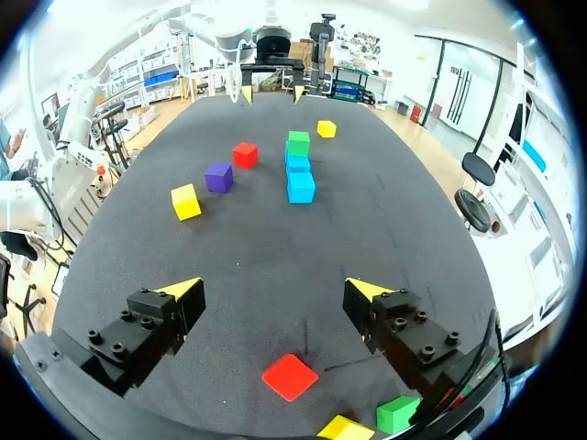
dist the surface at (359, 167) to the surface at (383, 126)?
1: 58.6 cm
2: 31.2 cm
2
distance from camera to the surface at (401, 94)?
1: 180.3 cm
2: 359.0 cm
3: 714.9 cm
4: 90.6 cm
2
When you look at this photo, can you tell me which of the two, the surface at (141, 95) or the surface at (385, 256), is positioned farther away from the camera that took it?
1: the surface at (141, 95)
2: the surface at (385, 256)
1
